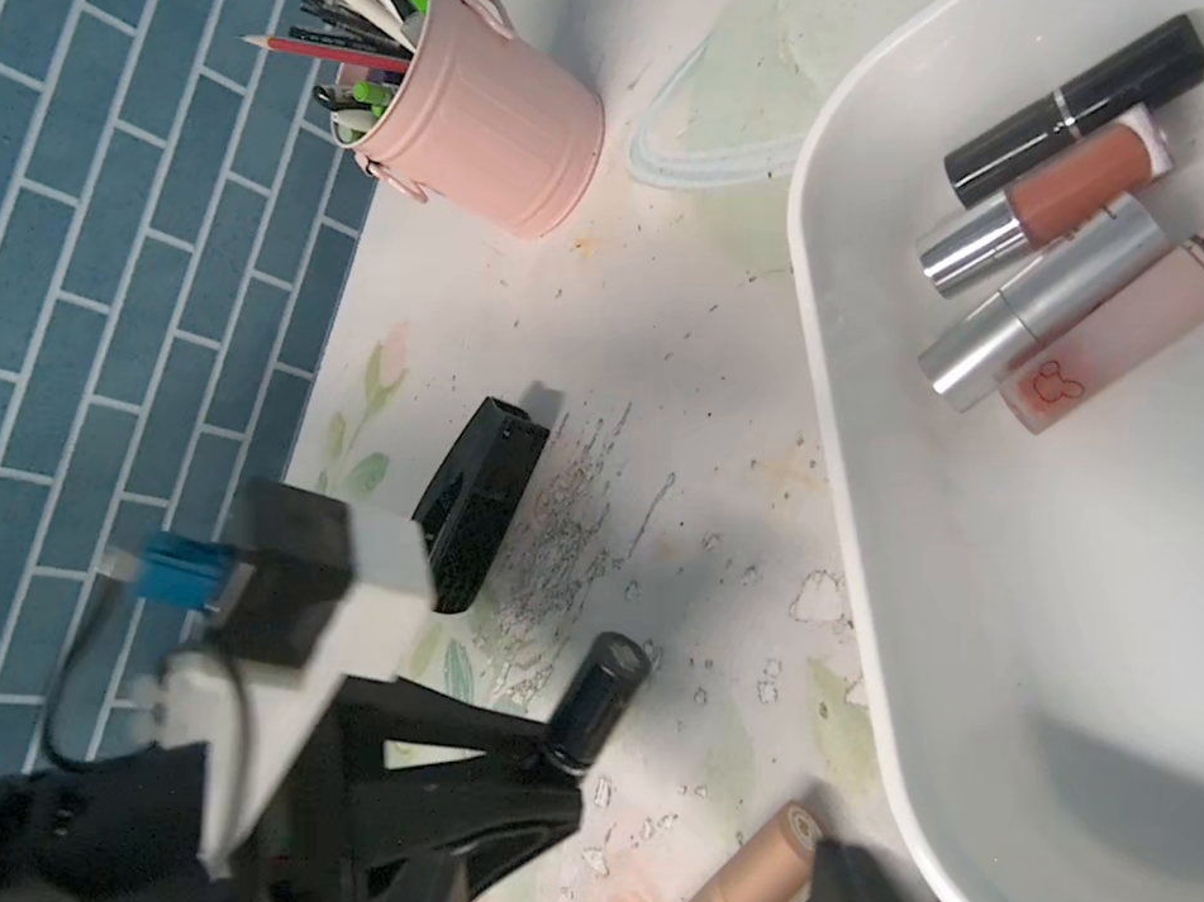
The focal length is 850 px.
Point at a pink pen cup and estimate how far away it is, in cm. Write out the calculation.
Location: (489, 134)
Edge pixels: (408, 72), (592, 174)
Apparent size = √((592 − 408)² + (174 − 72)²) = 210 px
Physical size ≈ 11.3 cm
Depth = focal length × physical size ÷ apparent size = 850 × 11.3 ÷ 210 = 45.7 cm
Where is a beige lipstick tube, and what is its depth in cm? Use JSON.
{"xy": [767, 872], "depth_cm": 28.0}
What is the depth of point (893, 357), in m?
0.296
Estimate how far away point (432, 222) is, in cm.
59.9
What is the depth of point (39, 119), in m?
0.604
